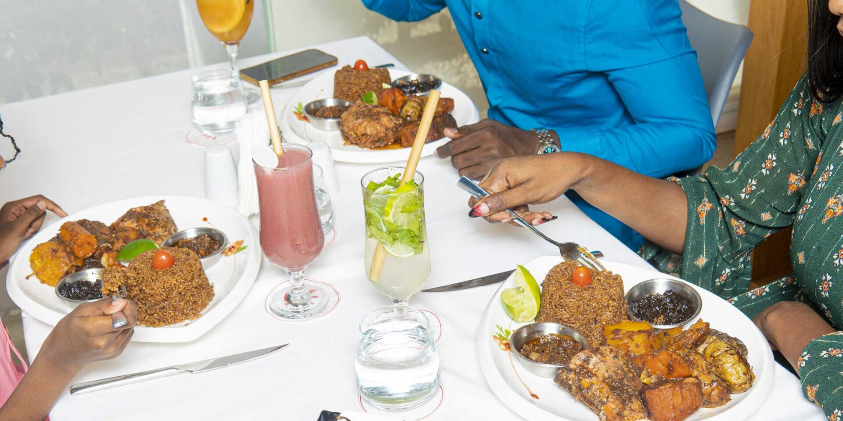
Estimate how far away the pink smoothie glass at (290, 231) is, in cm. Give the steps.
Edge pixels: (284, 144), (298, 319)
Real size ~ 28.3 cm
Size in the image = sqrt((298 - 284)**2 + (319 - 144)**2) = 176 px
Focal length ~ 710 px
Depth = focal length * real size / size in the image = 710 * 28.3 / 176 = 114.2 cm
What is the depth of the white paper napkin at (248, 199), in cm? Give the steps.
Edge pixels: (252, 111), (254, 214)
Real size ~ 21.6 cm
Size in the image = sqrt((254 - 252)**2 + (214 - 111)**2) = 103 px
Depth = focal length * real size / size in the image = 710 * 21.6 / 103 = 148.9 cm
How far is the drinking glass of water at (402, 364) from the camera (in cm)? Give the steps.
Edge pixels: (397, 304), (397, 411)
Real size ~ 14.4 cm
Size in the image = 411 - 304 = 107 px
Depth = focal length * real size / size in the image = 710 * 14.4 / 107 = 95.6 cm
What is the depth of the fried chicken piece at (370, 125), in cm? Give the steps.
Edge pixels: (339, 126), (402, 126)
Real size ~ 15.1 cm
Size in the image = 402 - 339 = 63 px
Depth = focal length * real size / size in the image = 710 * 15.1 / 63 = 170.2 cm
